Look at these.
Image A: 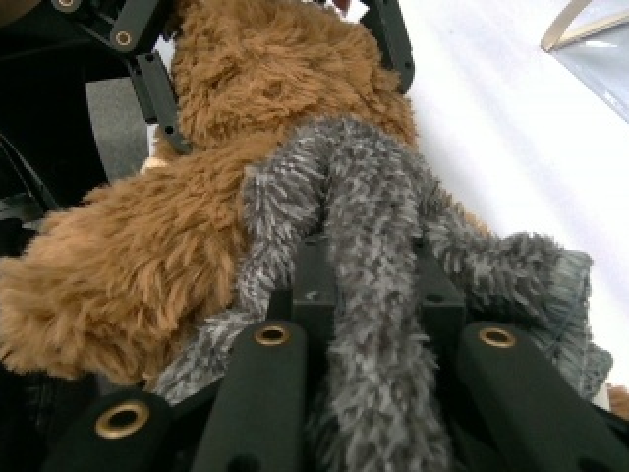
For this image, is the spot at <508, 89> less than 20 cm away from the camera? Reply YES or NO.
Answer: NO
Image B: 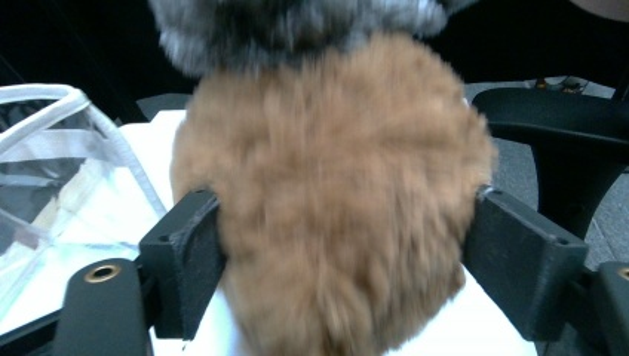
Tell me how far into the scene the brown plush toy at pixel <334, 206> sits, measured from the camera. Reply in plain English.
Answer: The range from the camera to the brown plush toy at pixel <334, 206> is 7.9 cm.
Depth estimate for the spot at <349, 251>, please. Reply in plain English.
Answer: The distance from the camera to the spot at <349, 251> is 7.8 cm.
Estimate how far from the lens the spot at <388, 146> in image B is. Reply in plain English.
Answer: The spot at <388, 146> in image B has a depth from the camera of 10.0 cm.
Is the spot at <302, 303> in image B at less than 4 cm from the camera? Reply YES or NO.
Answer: NO
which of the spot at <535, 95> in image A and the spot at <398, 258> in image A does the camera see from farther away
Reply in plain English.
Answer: Of the two, the spot at <535, 95> in image A and the spot at <398, 258> in image A, the farther is the spot at <535, 95> in image A.
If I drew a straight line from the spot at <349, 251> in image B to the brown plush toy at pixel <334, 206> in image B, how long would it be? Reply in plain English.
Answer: The vector from the spot at <349, 251> in image B to the brown plush toy at pixel <334, 206> in image B has a length of 1.1 cm.
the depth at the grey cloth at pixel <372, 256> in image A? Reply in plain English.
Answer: Looking through the camera, the grey cloth at pixel <372, 256> in image A is about 8.2 cm away.
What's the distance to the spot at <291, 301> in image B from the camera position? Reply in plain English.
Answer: The spot at <291, 301> in image B appears at a camera distance of 8.0 cm.
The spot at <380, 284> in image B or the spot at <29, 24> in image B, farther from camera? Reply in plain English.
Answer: From the camera's viewpoint, the farther of the spot at <380, 284> in image B and the spot at <29, 24> in image B is the spot at <29, 24> in image B.
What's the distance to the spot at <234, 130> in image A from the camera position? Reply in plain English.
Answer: The z-distance from the camera to the spot at <234, 130> in image A is 16.2 cm.
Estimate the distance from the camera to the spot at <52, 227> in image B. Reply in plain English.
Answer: The spot at <52, 227> in image B has a depth from the camera of 37.2 cm.
